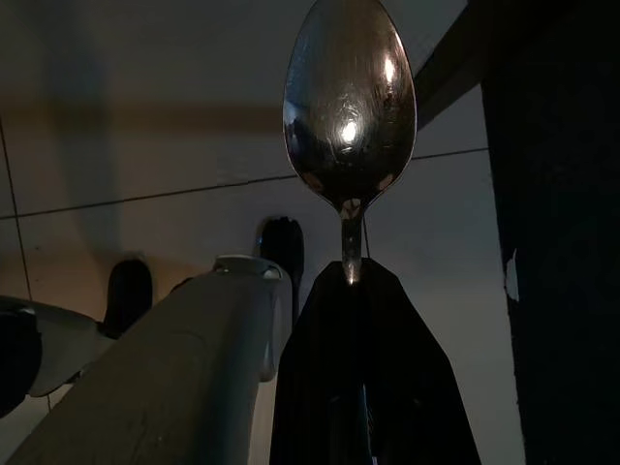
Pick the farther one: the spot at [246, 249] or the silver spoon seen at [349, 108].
spot at [246, 249]
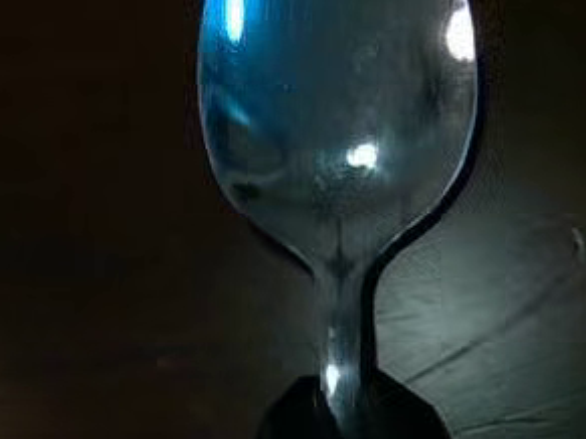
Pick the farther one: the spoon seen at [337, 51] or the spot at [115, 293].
spot at [115, 293]
